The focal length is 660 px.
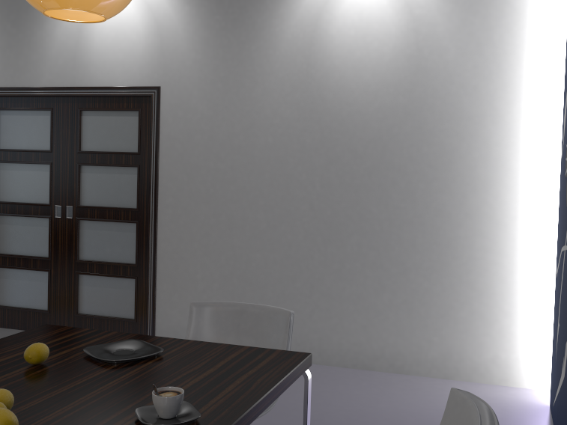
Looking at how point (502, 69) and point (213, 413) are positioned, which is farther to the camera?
point (502, 69)

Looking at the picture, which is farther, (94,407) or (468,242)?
(468,242)

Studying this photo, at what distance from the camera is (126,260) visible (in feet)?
17.9

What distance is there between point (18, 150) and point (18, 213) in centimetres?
53

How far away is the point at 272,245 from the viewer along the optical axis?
5.01m

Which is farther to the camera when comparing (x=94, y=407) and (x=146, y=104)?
(x=146, y=104)

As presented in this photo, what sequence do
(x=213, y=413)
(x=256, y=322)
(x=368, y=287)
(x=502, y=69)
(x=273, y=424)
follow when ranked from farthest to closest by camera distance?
(x=368, y=287), (x=502, y=69), (x=273, y=424), (x=256, y=322), (x=213, y=413)

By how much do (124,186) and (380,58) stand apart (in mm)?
2289

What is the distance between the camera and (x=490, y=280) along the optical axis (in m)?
4.51

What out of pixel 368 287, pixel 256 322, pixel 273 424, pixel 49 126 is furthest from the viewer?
pixel 49 126

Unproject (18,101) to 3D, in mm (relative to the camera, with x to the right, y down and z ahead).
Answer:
(-2232, -940, 5706)

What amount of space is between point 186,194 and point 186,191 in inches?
0.9

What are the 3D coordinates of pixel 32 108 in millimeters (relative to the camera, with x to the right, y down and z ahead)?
(-2096, -870, 5660)

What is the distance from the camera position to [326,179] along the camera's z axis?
15.9 feet

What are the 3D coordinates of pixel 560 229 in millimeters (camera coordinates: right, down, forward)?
(1642, 100, 3859)

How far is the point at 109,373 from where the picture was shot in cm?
212

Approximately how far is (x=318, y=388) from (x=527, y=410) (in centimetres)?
132

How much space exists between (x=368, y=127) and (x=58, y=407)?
3.34m

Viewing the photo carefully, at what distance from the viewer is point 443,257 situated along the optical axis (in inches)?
181

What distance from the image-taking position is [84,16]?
2.03m

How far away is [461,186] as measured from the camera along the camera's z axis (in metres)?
4.54

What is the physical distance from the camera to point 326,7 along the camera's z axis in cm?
478

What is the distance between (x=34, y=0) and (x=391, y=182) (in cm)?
322
